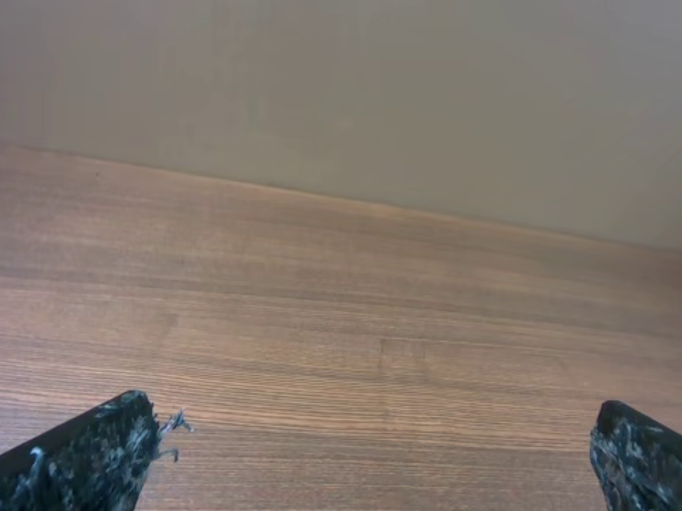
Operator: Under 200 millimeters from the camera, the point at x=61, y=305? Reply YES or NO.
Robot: NO
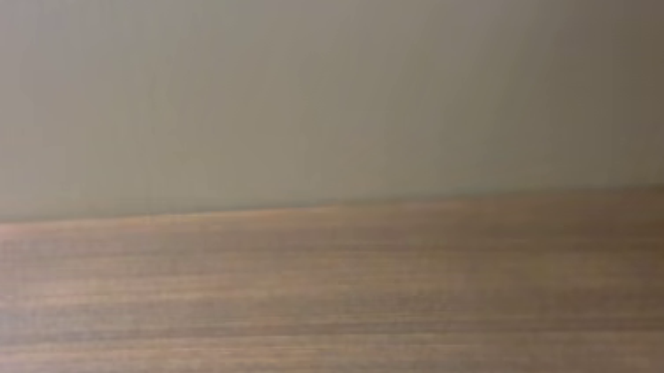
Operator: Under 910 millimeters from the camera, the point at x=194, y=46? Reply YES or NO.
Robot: YES
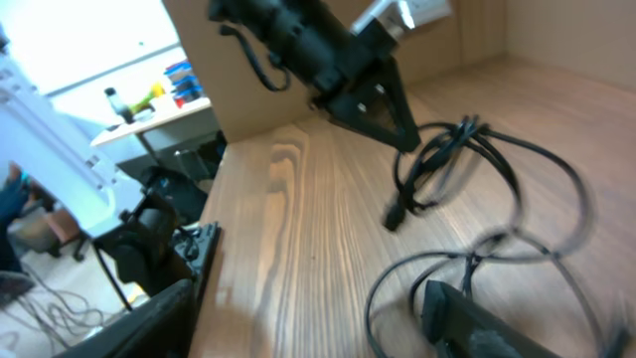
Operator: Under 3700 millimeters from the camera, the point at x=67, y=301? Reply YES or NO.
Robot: YES
